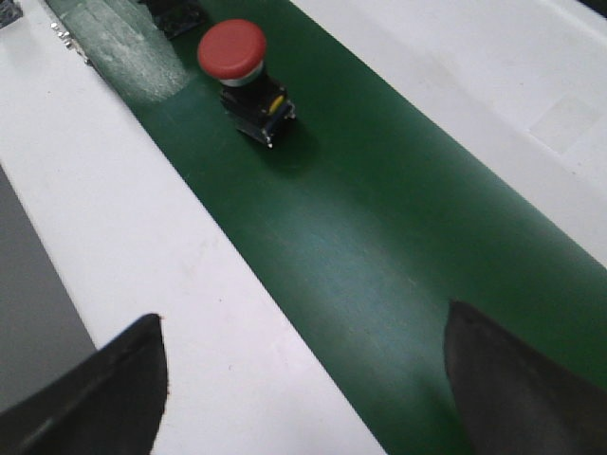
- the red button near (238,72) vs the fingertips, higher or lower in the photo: higher
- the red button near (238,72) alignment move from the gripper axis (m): 0.037 left, 0.055 up
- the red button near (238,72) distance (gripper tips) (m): 0.172
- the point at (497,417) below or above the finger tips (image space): below
